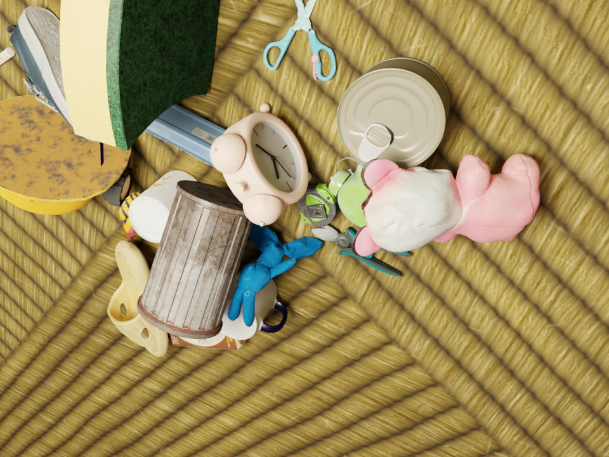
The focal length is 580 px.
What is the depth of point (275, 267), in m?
0.841
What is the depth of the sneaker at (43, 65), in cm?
90.9
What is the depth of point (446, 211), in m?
0.669
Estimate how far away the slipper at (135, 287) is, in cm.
105.5
